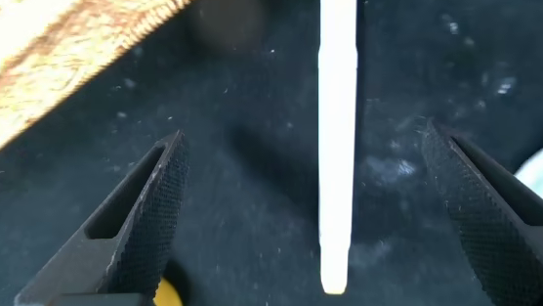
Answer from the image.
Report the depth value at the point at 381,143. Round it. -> ~15 cm
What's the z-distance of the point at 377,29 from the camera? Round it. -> ~13 cm
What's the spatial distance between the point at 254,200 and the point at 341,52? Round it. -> ~9 cm
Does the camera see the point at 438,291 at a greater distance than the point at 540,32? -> Yep
